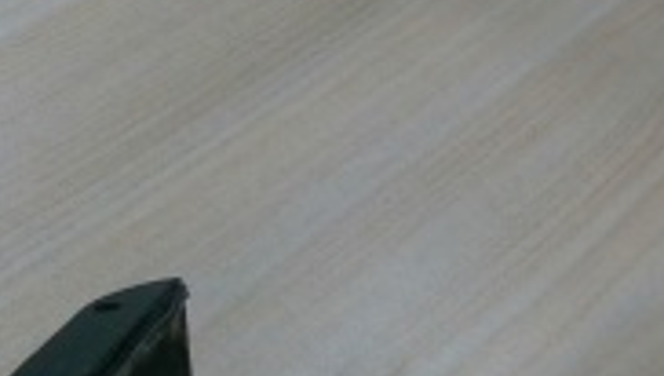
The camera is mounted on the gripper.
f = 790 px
### How far does the camera sit from point (578, 206)?
Roughly 14.3 centimeters from the viewpoint.

### Does point (592, 166) appear closer to the camera than point (516, 20) in this picture?
Yes.

### Now determine: point (512, 301) or point (570, 71), which is farther from the camera?
Point (570, 71) lies farther out.

### How far back from the lens is point (304, 188)?
Maybe 14.8 centimeters.

